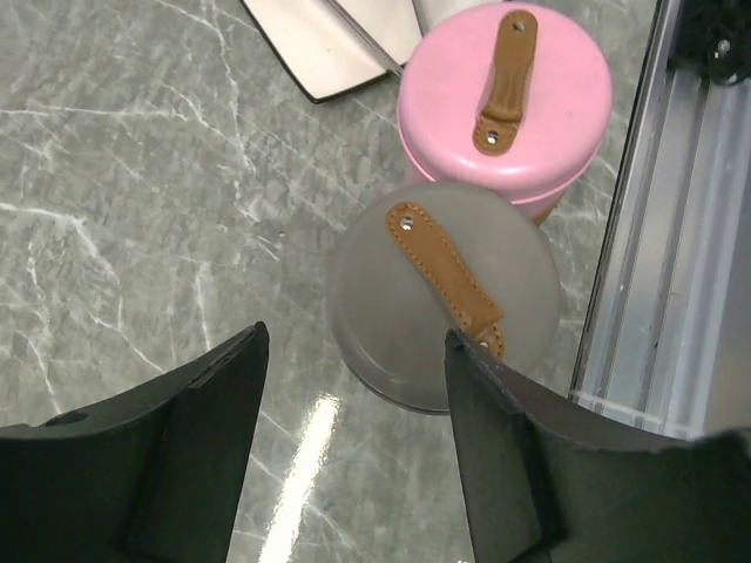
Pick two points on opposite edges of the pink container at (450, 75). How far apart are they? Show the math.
Actual span ≈ 10.3 cm
Opposite edges: (404, 75), (604, 133)
Span in pixels = √((604 - 404)² + (133 - 75)²) = 208 px
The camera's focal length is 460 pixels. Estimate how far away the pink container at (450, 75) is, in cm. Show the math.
Depth = focal length × actual span / span in pixels = 460 × 10.3 / 208 = 22.8 cm
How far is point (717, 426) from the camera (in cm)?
32.5
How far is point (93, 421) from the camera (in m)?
0.07
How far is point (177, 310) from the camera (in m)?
0.38
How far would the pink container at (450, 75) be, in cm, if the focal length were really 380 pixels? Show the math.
Depth = focal length × actual span / span in pixels = 380 × 10.3 / 208 = 18.8 cm
